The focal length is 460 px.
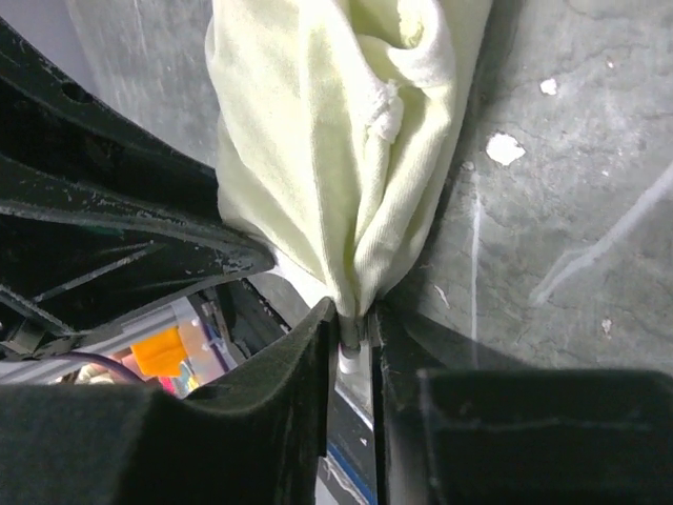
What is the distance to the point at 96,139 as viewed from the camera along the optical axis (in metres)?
0.15

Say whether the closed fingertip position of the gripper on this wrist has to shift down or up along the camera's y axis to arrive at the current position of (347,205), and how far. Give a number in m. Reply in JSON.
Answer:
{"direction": "up", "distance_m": 0.030}

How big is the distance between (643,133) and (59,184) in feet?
0.49

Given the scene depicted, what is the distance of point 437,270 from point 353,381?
9.7cm

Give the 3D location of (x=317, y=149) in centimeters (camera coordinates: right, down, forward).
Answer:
(-0.4, -2.4, 10.6)

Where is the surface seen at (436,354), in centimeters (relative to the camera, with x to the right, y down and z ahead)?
(3.0, 3.0, 13.3)

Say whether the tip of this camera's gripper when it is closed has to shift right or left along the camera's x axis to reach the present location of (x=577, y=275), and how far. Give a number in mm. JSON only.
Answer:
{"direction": "right", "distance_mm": 39}

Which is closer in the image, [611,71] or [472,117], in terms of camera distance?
[611,71]

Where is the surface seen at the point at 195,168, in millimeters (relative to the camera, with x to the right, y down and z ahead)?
(-49, -29, 162)

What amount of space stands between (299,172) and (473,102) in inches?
2.00

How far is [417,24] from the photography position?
78mm

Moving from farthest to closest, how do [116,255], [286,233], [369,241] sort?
[116,255]
[286,233]
[369,241]

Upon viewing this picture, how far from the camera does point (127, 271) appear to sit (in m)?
0.17

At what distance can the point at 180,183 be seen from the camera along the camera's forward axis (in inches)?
6.37

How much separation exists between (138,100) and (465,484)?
407 mm

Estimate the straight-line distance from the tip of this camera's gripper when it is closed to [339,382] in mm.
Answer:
80

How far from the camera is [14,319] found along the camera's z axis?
0.558 ft

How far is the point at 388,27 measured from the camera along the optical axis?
0.09m

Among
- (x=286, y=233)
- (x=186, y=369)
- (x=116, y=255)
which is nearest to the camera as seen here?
(x=286, y=233)

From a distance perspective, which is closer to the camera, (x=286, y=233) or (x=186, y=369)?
(x=286, y=233)

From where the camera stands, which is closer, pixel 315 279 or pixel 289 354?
pixel 289 354

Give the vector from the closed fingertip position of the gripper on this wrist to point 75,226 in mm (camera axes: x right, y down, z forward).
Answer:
(-93, -27, 9)

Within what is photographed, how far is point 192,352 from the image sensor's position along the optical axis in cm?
71.5

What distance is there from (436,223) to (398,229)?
0.034ft

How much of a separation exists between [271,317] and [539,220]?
0.20m

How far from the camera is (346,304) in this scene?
131 mm

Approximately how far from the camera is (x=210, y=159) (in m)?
0.26
